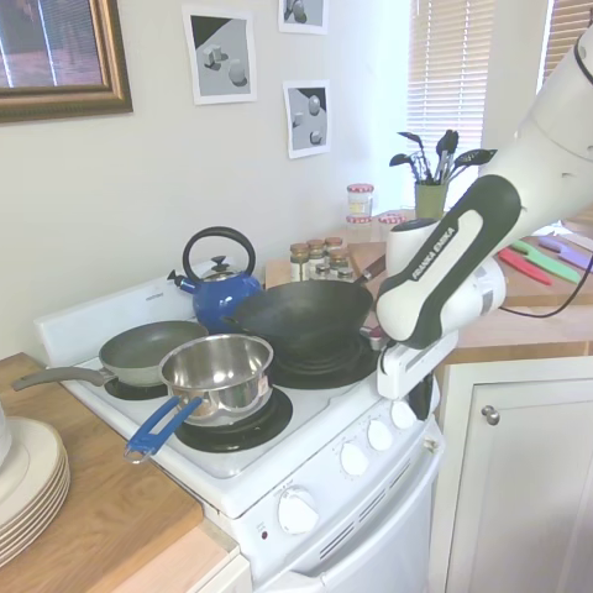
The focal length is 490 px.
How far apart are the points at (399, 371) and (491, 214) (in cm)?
30.9
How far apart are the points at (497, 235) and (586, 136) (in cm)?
10.9
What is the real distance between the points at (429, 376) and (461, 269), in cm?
33.4
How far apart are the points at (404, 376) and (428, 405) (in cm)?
12.8
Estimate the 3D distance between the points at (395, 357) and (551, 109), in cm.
38.5
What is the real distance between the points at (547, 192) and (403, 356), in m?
0.330
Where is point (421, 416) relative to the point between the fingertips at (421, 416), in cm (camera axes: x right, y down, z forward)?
-0.4, -0.3, -1.2
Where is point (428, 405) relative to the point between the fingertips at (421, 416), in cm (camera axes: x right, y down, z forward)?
0.5, -2.3, -1.6
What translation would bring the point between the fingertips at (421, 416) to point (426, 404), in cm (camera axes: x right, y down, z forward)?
0.2, -2.6, -2.0
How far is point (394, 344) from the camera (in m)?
0.719
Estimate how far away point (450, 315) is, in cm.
58.1
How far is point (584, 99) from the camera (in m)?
0.401
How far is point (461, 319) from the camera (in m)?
0.598
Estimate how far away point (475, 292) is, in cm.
60.1
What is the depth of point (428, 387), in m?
0.806
